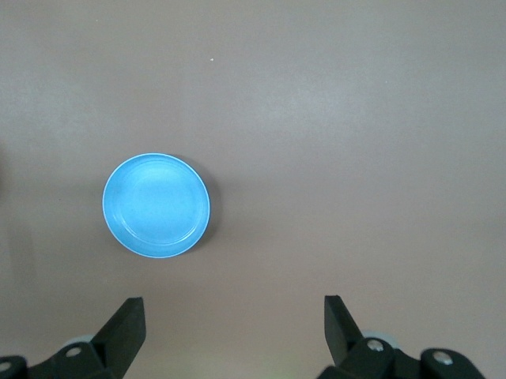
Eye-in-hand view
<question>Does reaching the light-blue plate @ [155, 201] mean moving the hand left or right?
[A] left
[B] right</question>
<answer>A</answer>
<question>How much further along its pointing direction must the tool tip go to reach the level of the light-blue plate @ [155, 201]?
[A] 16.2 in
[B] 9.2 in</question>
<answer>A</answer>
